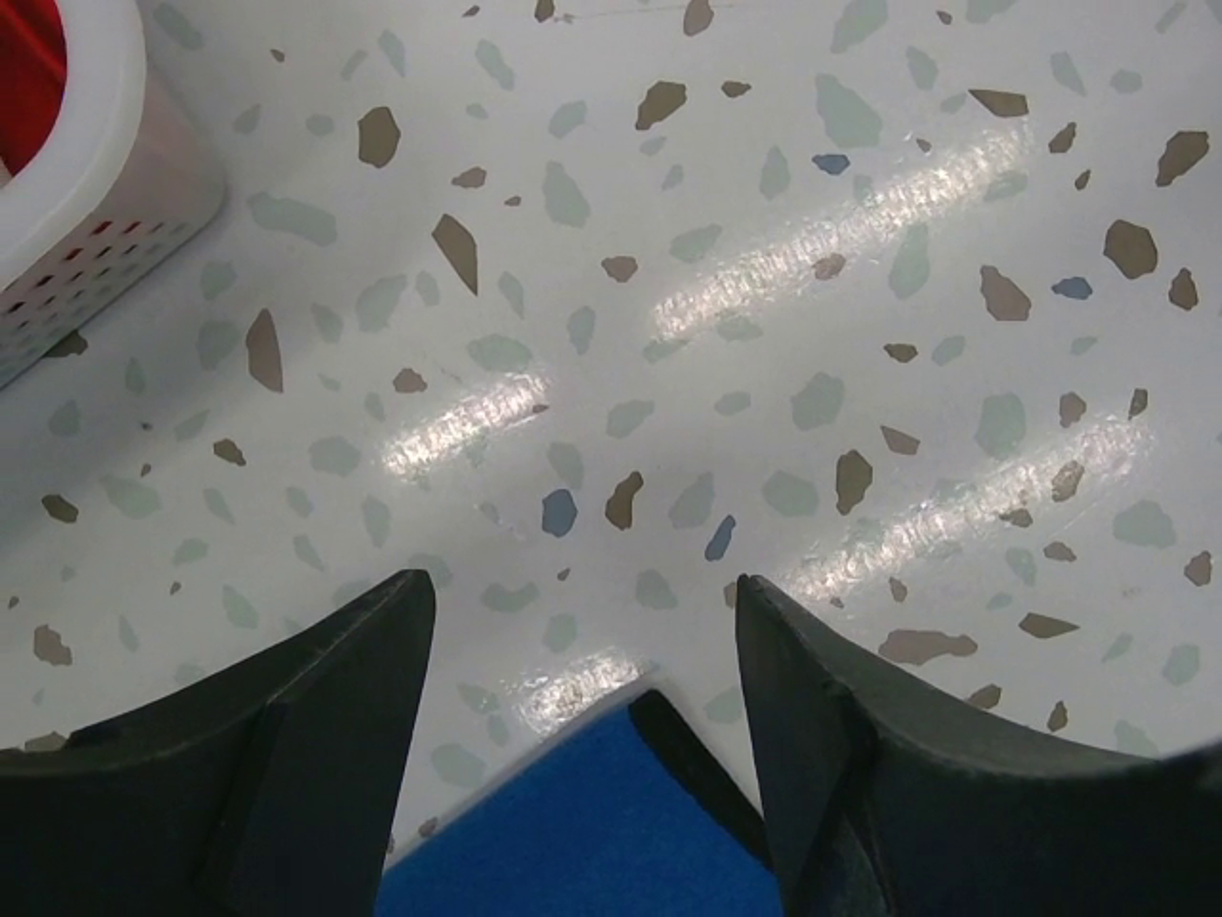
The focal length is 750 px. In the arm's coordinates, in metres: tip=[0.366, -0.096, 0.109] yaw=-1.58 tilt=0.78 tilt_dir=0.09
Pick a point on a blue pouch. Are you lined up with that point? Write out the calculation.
Blue pouch: at (573, 822)
Spot straight below the gripper: (622, 518)
Error right in the picture ~ -0.015 m
Error up in the picture ~ -0.102 m
Picture right, in the arm's axes = (cos(yaw), sin(yaw)) = (cos(-1.58), sin(-1.58)) = (-0.009, -1.000)
Picture up, in the arm's axes = (-sin(yaw), cos(yaw)) = (1.000, -0.009)
Move = error right * picture right + error up * picture up = -0.015 * (-0.009, -1.000) + (-0.102) * (1.000, -0.009) = (-0.102, 0.016) m
New position = tip + move = (0.366, -0.096) + (-0.102, 0.016) = (0.264, -0.080) m
Distance to move = sqrt((-0.102)**2 + 0.016**2) = 0.103 m
Lined up (within 0.02 m)? 0.103 >= 0.02, so no
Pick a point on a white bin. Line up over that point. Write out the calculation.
White bin: at (77, 211)
Spot straight below the gripper: (622, 518)
Error right in the picture ~ -0.098 m
Error up in the picture ~ 0.073 m
Picture right, in the arm's axes = (cos(yaw), sin(yaw)) = (cos(-1.58), sin(-1.58)) = (-0.009, -1.000)
Picture up, in the arm's axes = (-sin(yaw), cos(yaw)) = (1.000, -0.009)
Move = error right * picture right + error up * picture up = -0.098 * (-0.009, -1.000) + 0.073 * (1.000, -0.009) = (0.074, 0.097) m
New position = tip + move = (0.366, -0.096) + (0.074, 0.097) = (0.440, 0.001) m
Distance to move = sqrt(0.074**2 + 0.097**2) = 0.122 m
Lined up already (within 0.02 m)? 0.122 >= 0.02, so no
